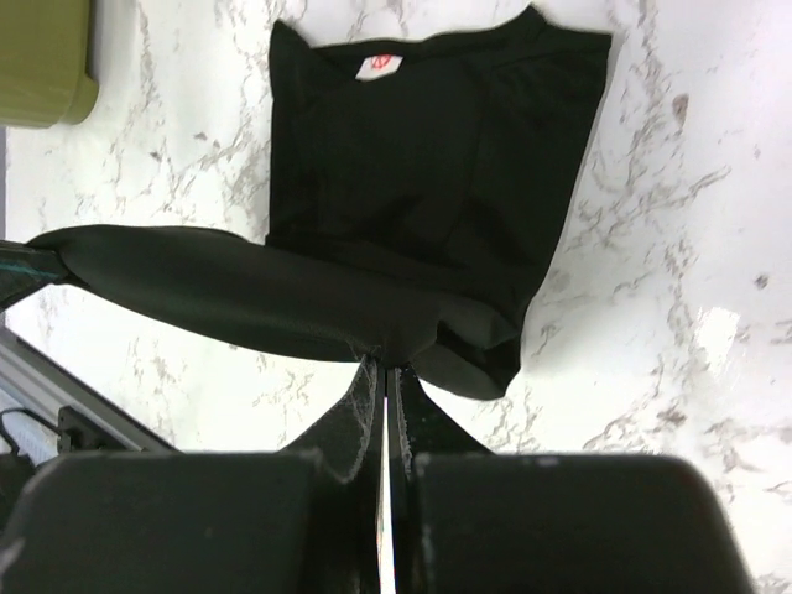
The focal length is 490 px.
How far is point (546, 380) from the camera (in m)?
0.295
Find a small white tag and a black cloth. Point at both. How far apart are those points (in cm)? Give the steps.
Small white tag: at (375, 67), depth ≈ 32.1 cm
Black cloth: at (422, 185), depth ≈ 31.3 cm
Gap across the image ≈ 8.6 cm
Depth gap = 32.1 − 31.3 = 0.8 cm
Distance = √(gap across the image² + depth gap²) = √(8.6² + 0.8²) = 8.6 cm
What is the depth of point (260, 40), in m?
0.370
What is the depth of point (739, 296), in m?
0.241
